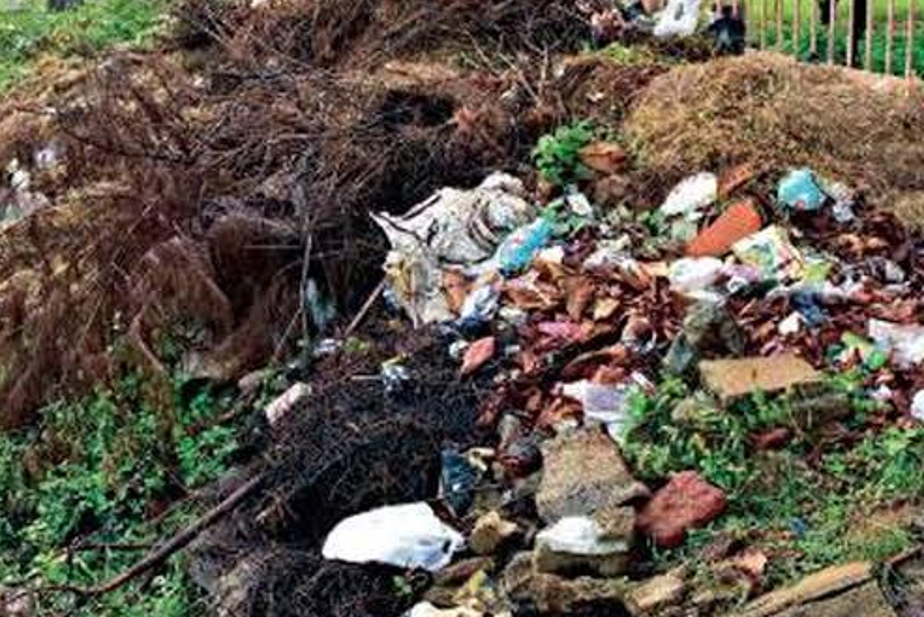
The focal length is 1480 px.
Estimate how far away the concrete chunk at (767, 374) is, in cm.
445.7
